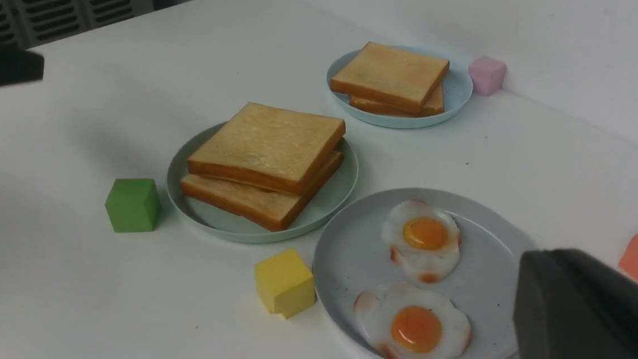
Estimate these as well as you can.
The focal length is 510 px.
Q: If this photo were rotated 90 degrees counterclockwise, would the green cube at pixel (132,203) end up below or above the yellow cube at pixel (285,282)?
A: below
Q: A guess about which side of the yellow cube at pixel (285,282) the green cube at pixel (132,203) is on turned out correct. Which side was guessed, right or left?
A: left
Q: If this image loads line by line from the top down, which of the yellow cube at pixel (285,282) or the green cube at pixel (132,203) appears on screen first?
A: the green cube
